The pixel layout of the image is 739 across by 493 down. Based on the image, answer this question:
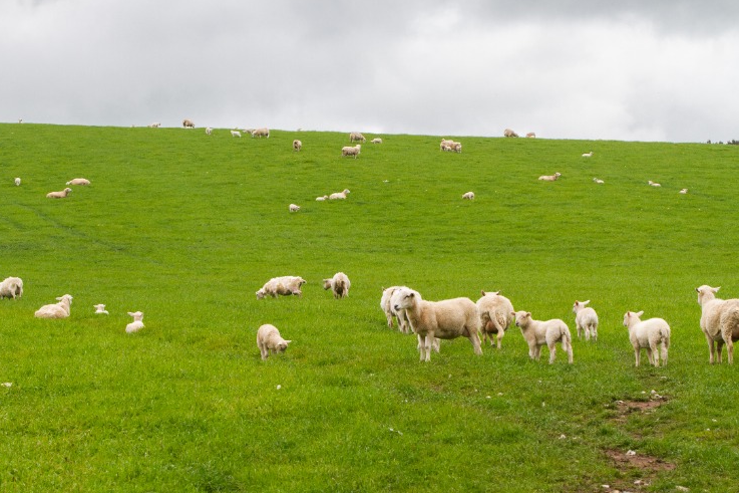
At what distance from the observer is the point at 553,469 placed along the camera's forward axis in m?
11.7

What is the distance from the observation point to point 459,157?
72.2 meters

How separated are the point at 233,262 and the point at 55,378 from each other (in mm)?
27438

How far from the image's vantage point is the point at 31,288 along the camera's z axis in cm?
3543

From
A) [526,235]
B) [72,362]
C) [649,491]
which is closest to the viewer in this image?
[649,491]

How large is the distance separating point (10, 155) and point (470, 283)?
53.2 meters

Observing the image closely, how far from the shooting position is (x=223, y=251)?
45.6 meters

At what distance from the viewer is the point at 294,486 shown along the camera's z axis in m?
11.0

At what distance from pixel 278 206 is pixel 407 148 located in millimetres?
23210

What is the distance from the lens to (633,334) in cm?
1815

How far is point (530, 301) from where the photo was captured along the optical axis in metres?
29.4

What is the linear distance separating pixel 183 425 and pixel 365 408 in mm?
3349

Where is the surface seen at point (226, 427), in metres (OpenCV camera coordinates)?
(-2.50, 3.15, 13.20)

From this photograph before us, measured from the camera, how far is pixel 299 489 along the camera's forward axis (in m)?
11.0

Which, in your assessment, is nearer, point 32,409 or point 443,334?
point 32,409

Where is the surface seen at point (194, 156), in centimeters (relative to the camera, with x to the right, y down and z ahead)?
(-1656, -852, 7136)

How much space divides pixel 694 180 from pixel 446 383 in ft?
180

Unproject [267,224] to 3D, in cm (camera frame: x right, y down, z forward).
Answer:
(-707, -152, 5228)

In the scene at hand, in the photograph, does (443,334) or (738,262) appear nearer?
(443,334)

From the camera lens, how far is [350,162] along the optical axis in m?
69.2

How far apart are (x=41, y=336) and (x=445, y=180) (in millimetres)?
46402

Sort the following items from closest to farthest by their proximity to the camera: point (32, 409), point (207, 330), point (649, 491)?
1. point (649, 491)
2. point (32, 409)
3. point (207, 330)
